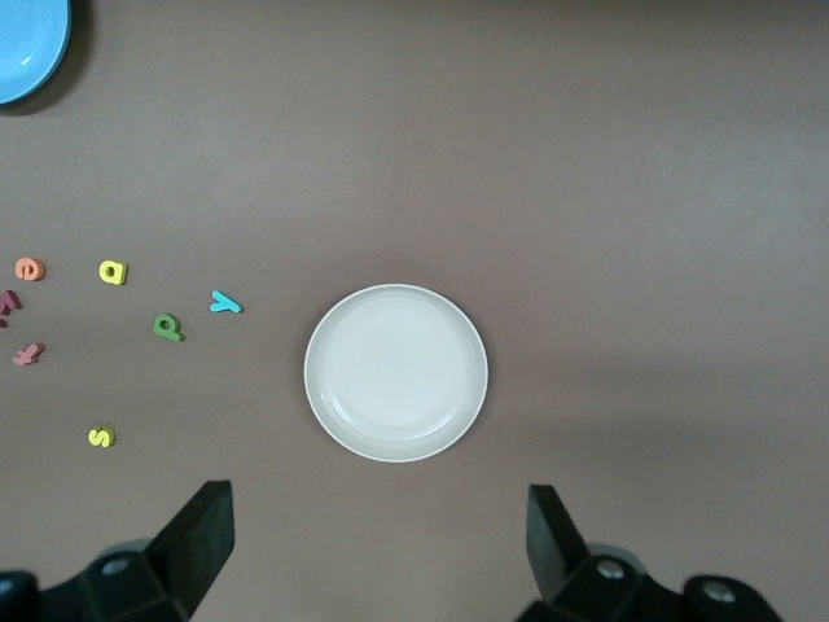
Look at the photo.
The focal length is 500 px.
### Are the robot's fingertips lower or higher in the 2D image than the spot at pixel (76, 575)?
higher

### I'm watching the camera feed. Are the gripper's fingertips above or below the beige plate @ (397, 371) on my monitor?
below

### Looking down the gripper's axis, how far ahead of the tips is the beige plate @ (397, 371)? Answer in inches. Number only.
15.5

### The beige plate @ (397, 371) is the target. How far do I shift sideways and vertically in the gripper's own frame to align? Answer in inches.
0.3 left / 2.0 down

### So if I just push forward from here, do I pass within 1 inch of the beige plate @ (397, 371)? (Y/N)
N

